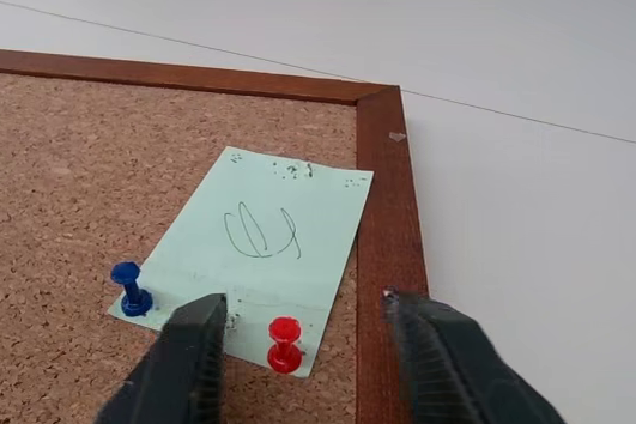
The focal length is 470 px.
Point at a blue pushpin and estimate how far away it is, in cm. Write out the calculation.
Pixel: (131, 290)
Edge pixels: (122, 262), (141, 316)
Size in pixels = √((141 - 122)² + (316 - 262)²) = 57 px
Physical size ≈ 1.4 cm
Distance = focal length · physical size / size in pixels = 470 · 1.4 / 57 = 11.5 cm
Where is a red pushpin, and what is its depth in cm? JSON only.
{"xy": [285, 344], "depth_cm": 10.2}
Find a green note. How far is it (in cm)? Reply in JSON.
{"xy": [262, 248], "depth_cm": 13.0}
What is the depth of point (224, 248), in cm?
12.9
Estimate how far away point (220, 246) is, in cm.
13.0
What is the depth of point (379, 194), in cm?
14.7
